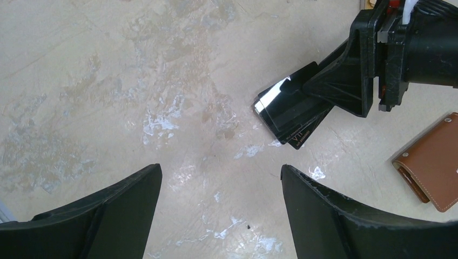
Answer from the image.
Input: How far is the brown card holder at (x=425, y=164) beyond where the jaws currently end, along the gripper axis, in inches? Return JSON.
Output: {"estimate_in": 3.1}
Input: Is the brown card holder on the gripper's right or left side? Return JSON.
Output: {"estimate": "right"}
